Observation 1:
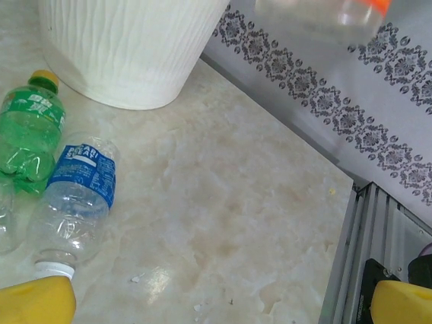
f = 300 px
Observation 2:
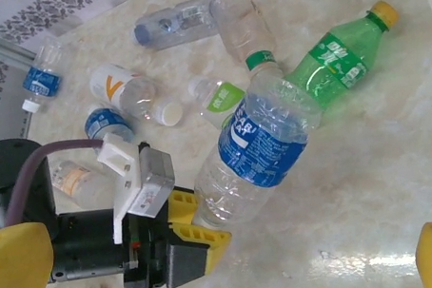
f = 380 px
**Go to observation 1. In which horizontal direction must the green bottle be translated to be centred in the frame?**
right

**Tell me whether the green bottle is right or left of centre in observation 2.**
right

